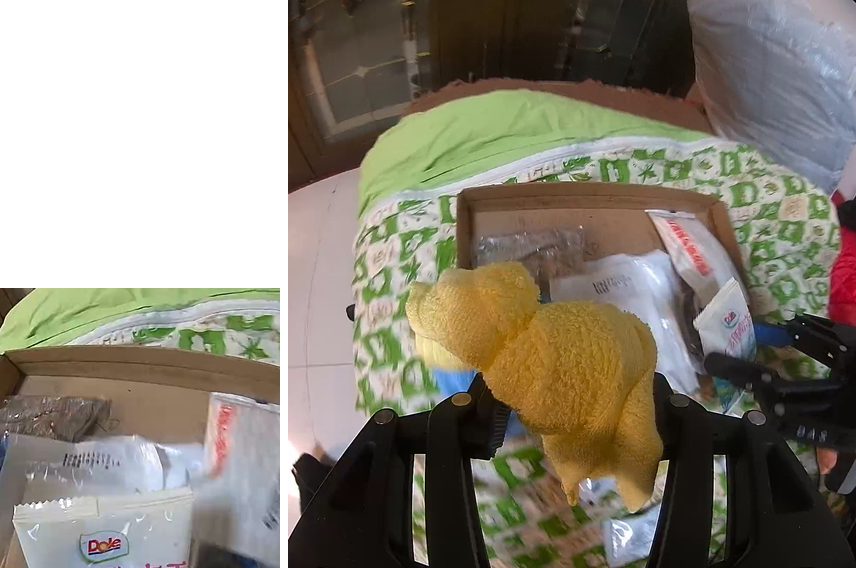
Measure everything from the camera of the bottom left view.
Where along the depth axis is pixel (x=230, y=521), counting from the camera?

around 14.0 centimeters

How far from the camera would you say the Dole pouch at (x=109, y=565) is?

around 9.3 centimeters

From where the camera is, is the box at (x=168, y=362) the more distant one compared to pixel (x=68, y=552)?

yes

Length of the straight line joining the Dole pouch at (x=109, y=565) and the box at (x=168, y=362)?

around 16.8 centimeters

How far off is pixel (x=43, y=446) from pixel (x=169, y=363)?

around 10.7 centimeters

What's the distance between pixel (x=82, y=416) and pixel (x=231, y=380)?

around 11.3 centimeters

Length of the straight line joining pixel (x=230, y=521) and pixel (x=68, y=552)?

around 8.1 centimeters

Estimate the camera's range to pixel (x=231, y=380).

around 22.0 centimeters

